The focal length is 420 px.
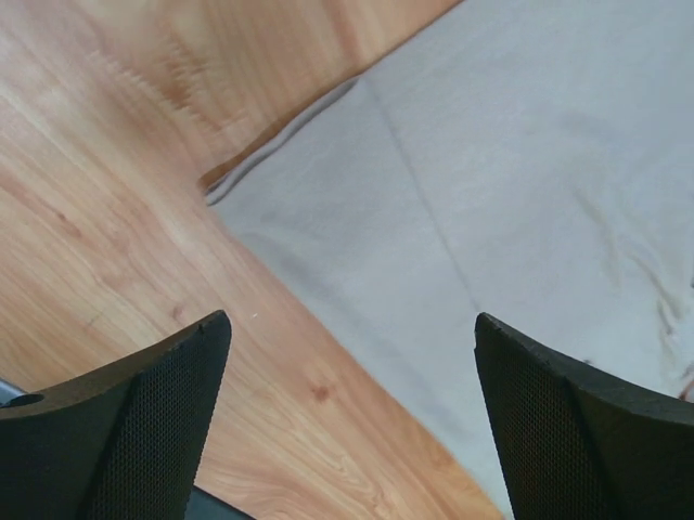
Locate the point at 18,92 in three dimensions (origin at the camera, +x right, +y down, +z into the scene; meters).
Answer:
(-0.137, -0.070, 0.171)

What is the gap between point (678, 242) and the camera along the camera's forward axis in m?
0.430

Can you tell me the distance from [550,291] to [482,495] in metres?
0.293

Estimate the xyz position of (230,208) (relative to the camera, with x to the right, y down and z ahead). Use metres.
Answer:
(-0.067, -0.029, 0.228)

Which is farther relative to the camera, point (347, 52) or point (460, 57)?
point (460, 57)

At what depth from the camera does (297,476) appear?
35.4 cm

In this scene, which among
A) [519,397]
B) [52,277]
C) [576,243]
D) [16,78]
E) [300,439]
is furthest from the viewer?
[576,243]

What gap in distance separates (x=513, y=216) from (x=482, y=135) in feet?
0.244

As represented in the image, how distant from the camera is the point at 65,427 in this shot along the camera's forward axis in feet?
0.208

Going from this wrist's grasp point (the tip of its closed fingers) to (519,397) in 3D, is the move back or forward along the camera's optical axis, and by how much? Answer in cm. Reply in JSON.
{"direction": "back", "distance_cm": 4.3}

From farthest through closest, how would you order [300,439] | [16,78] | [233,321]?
[300,439] → [233,321] → [16,78]

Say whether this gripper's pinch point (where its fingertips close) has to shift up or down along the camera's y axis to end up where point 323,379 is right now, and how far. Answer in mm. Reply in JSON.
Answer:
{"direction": "down", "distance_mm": 67}

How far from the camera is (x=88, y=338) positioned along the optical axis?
0.229 m

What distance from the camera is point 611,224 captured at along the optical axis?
14.57 inches

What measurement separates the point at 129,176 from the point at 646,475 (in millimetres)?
218

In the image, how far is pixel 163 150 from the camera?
202 millimetres

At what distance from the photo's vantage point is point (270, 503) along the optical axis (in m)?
0.356

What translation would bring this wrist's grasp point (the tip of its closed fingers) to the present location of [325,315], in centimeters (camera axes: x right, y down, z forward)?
(-1.8, 1.5, 13.9)

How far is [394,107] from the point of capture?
239 mm

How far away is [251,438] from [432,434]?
0.184m

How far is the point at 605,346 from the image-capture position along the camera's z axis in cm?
46.7

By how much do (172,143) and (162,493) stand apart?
0.159 metres

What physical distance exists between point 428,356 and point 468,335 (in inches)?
1.58

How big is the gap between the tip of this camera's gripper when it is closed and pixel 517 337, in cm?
5.7

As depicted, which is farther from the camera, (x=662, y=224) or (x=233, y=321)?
(x=662, y=224)

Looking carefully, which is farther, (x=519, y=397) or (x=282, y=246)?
(x=282, y=246)

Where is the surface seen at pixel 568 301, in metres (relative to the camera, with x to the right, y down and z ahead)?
(0.203, 0.037, 0.397)
